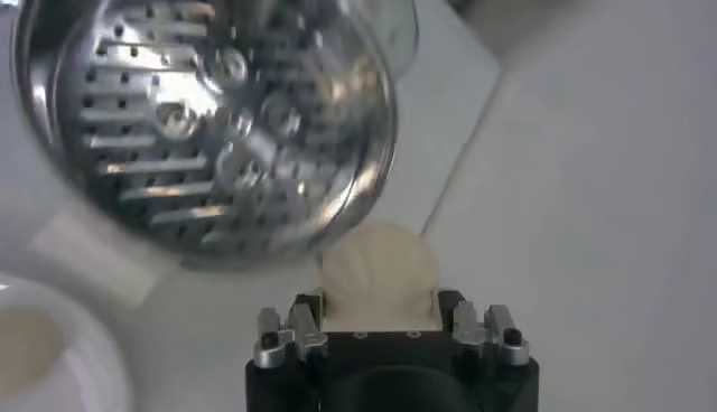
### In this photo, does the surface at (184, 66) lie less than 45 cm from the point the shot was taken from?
Yes.

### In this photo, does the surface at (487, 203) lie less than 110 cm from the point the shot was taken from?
Yes.

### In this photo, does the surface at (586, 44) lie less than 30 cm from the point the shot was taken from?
No.

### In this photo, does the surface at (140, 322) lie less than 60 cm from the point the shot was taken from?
Yes.

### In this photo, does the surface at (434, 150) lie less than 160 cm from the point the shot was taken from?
Yes.

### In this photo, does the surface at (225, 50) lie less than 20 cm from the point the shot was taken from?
No.

